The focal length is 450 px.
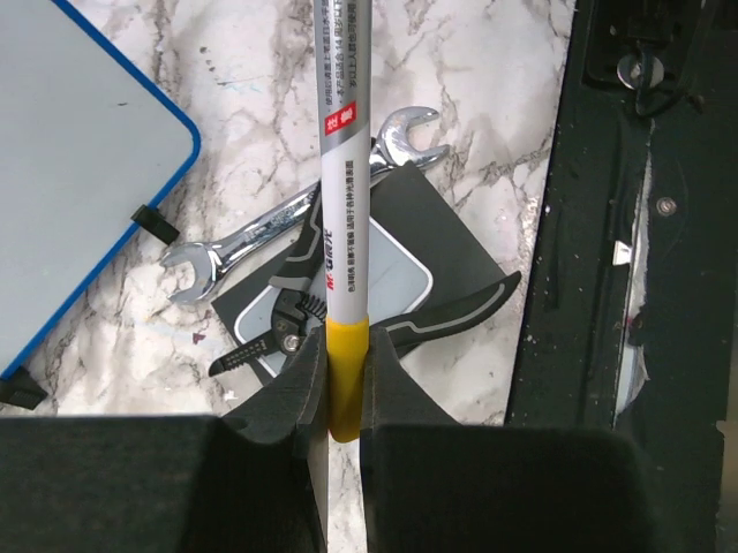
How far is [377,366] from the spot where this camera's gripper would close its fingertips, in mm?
42

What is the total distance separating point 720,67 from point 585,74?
0.090 metres

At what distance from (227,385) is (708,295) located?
0.314m

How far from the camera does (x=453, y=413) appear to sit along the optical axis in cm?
28.4

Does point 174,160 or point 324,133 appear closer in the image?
point 324,133

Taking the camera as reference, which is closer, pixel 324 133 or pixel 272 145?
pixel 324 133

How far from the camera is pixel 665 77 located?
306 mm

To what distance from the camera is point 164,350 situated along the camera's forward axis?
0.308 meters

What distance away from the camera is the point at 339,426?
11.2 centimetres

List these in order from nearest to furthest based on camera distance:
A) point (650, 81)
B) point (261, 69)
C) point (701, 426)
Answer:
1. point (701, 426)
2. point (650, 81)
3. point (261, 69)

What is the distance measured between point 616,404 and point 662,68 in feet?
0.750

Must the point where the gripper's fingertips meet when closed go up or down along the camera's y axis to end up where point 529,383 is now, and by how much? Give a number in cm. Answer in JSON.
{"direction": "down", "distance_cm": 4.5}

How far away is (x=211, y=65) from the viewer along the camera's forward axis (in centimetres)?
34.9

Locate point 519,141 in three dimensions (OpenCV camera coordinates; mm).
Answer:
(102, -99, 314)

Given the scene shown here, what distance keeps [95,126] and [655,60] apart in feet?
1.192

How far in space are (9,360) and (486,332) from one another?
309 millimetres

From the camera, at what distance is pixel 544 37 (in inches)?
12.91

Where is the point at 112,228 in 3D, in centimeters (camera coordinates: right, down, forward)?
(-17.1, -3.5, 29.4)

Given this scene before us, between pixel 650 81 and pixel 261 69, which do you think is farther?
pixel 261 69

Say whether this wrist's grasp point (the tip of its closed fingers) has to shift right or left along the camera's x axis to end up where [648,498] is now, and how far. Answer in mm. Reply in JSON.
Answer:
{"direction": "right", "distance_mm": 26}

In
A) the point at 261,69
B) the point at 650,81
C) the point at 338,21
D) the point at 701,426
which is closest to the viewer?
the point at 338,21

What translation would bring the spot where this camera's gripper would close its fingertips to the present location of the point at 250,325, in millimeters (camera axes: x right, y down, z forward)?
(-63, 6, 108)

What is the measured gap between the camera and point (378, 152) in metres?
0.314

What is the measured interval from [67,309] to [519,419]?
30.5 cm

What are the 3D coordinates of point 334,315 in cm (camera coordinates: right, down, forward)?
(-0.9, 0.8, 10.9)

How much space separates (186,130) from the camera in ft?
0.977

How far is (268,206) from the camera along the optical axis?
1.058ft
